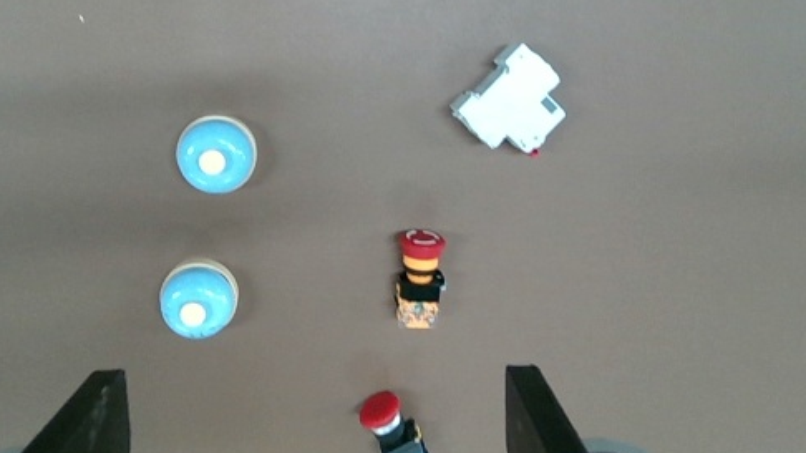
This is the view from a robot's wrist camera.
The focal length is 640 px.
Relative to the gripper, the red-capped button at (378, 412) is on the right.
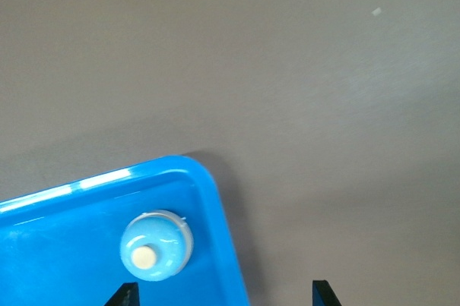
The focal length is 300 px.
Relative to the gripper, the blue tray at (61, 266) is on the left.
